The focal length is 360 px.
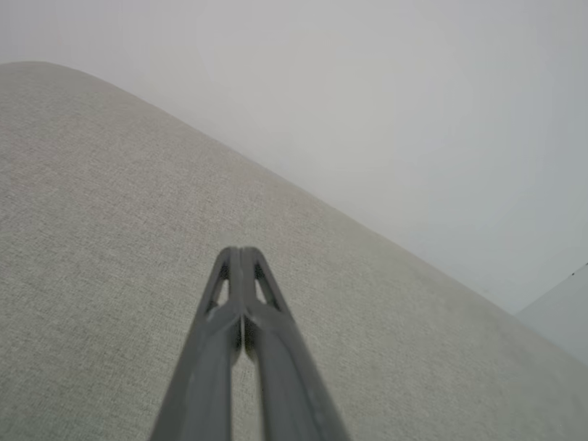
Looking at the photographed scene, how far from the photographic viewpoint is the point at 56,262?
193 millimetres

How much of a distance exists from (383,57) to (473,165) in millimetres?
259

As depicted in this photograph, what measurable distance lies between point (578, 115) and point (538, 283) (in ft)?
1.200

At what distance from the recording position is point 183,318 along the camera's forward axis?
217 mm

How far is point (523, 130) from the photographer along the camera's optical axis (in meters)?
0.651

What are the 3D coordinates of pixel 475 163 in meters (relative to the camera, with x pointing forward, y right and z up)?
(0.680, 0.322, 0.103)

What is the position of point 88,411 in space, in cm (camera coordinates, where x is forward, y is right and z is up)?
(15.4, -9.7, -9.2)

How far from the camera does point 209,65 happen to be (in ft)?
1.868

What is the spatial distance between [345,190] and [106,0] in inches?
20.21

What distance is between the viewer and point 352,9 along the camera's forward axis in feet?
1.785

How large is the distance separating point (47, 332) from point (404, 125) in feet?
2.003

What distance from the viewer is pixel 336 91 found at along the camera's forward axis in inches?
23.73

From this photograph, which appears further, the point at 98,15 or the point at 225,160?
the point at 98,15

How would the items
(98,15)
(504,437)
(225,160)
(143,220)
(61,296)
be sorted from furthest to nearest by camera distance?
(98,15) > (225,160) > (504,437) > (143,220) > (61,296)

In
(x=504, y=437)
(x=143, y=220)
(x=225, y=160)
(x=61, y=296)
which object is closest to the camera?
(x=61, y=296)

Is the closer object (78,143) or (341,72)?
(78,143)

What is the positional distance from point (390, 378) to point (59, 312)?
24.1cm

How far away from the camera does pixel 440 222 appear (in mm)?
740

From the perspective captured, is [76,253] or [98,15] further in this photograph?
[98,15]

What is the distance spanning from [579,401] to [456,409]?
27.6 centimetres

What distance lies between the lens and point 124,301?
20.1 cm

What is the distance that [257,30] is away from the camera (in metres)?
0.549

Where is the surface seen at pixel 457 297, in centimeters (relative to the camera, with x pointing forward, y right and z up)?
(49.1, 21.3, -10.0)
